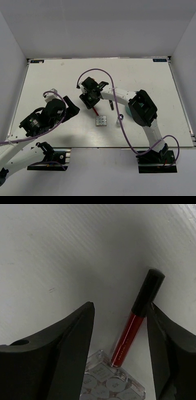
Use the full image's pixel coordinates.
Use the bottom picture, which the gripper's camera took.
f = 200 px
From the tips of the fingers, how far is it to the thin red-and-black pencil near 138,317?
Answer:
0.022 m
